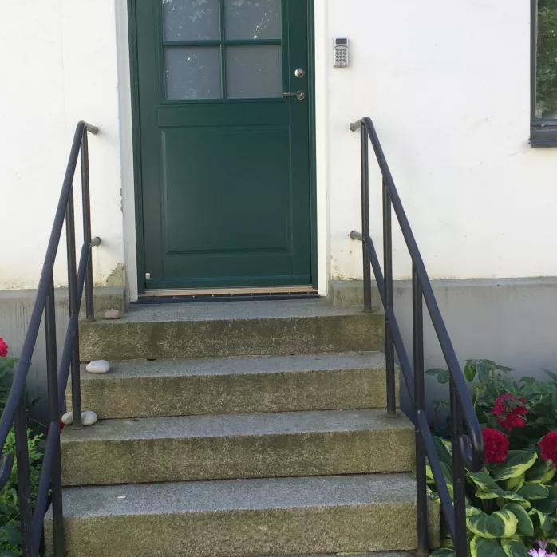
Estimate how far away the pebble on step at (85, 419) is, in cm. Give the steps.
Opposite edges: (61, 419), (97, 418)
True size ≈ 15.1 cm
Apparent size = √((97 - 61)² + (419 - 418)²) = 36 px
Focal length ≈ 740 px
Depth = focal length × true size / apparent size = 740 × 15.1 / 36 = 310.4 cm
